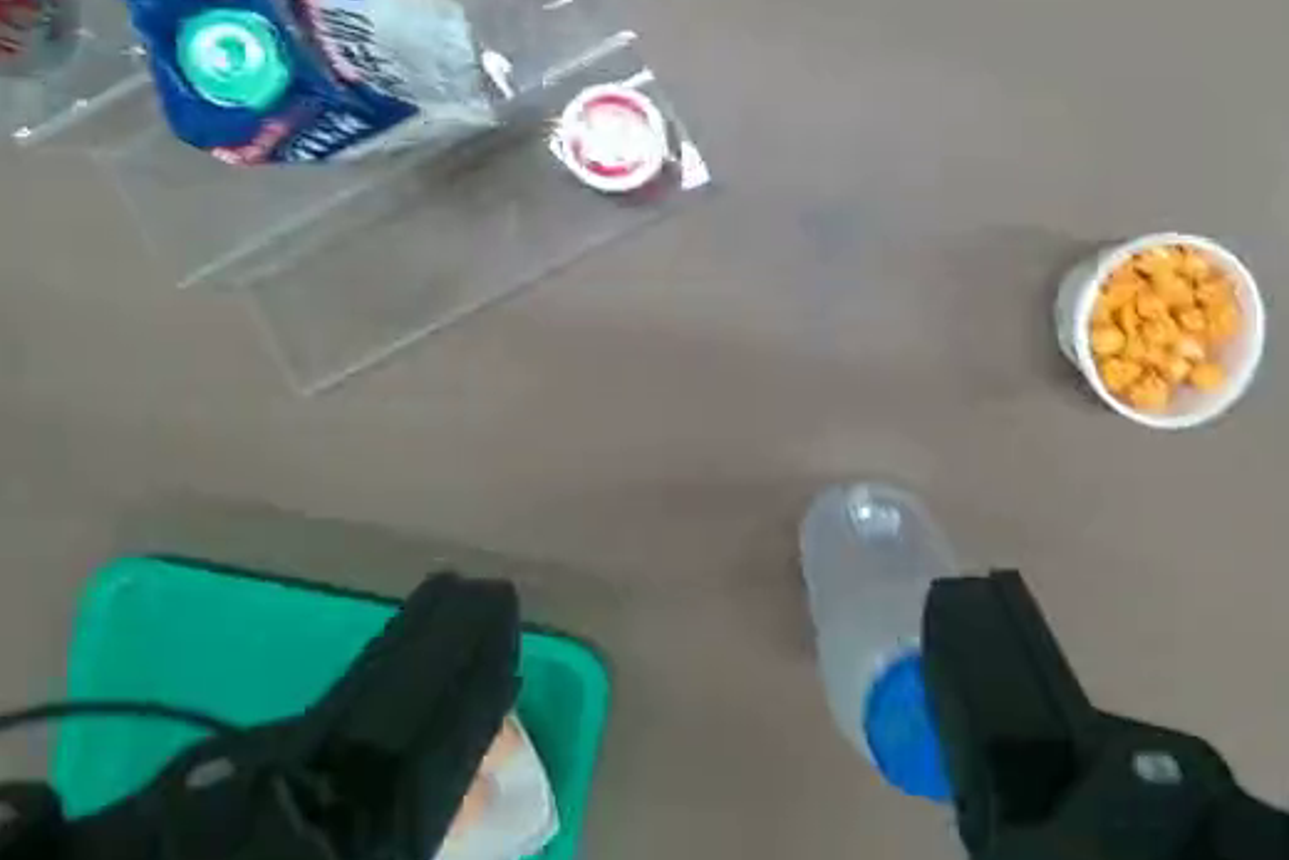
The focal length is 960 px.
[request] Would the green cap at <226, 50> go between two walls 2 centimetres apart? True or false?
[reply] false
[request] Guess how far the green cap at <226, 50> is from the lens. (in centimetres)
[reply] ~32.9 centimetres
